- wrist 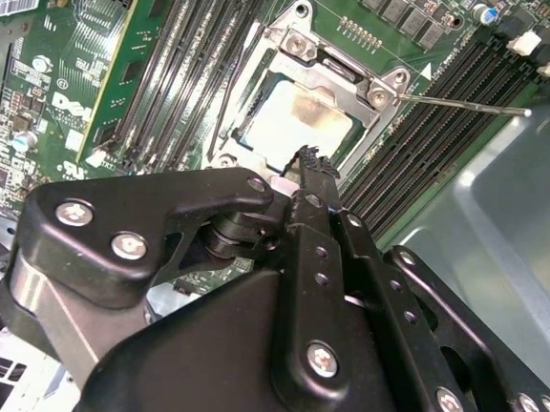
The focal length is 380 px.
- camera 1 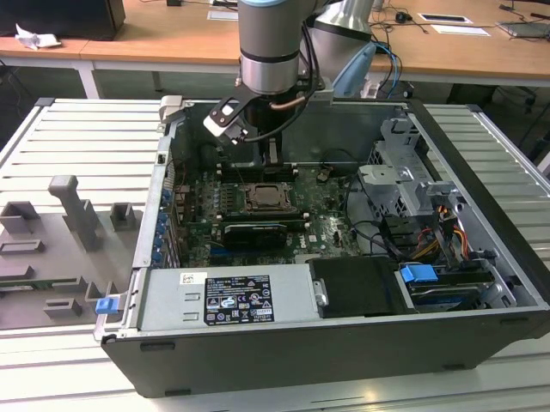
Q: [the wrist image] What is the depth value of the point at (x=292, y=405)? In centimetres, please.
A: That's 5.9 cm.
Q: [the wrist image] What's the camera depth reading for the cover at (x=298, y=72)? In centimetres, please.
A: Its depth is about 17.1 cm.
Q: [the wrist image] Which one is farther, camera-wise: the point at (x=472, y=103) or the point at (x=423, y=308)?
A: My answer is the point at (x=472, y=103).
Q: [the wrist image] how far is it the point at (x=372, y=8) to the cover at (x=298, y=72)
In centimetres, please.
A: It comes to 4.1 cm.
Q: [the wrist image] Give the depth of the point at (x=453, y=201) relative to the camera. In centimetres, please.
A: Looks like 20.5 cm.
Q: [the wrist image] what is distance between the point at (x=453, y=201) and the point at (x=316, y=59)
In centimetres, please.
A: I get 10.8 cm.
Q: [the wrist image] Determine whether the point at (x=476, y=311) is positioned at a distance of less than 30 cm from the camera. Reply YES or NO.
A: YES.
